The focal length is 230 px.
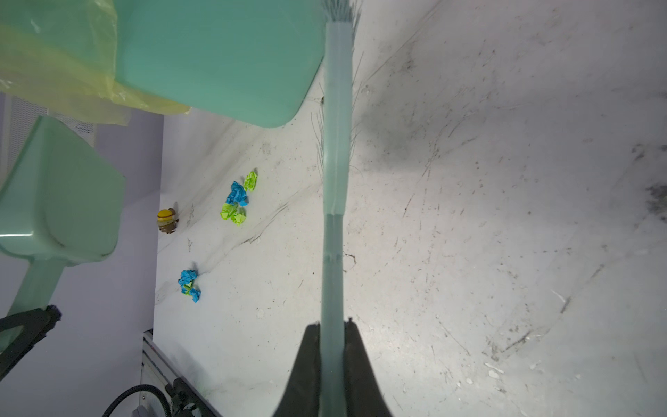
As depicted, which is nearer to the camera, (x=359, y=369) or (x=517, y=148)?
(x=359, y=369)

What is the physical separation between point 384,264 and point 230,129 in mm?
326

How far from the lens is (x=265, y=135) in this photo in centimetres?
33.8

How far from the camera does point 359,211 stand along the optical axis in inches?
9.52

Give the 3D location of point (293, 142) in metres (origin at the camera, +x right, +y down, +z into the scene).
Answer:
(-0.047, -0.071, 0.304)

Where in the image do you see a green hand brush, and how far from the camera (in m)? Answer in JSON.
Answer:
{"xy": [335, 144], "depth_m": 0.084}

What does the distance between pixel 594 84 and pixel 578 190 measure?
6.2 centimetres

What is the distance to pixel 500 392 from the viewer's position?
6.58 inches

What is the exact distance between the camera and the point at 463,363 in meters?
0.181

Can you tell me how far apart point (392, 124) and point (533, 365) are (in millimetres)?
200

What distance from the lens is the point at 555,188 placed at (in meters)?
0.155

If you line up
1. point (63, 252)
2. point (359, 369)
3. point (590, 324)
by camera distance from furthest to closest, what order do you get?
1. point (63, 252)
2. point (590, 324)
3. point (359, 369)

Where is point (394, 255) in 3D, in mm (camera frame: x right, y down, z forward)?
(60, 47, 217)

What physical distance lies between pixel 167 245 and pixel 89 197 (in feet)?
0.979

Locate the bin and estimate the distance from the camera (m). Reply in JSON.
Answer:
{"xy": [222, 59], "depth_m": 0.203}

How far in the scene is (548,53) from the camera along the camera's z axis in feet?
0.523

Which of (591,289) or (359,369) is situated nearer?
(359,369)

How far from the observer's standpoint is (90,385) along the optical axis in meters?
0.536

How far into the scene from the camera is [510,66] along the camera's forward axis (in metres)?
0.172
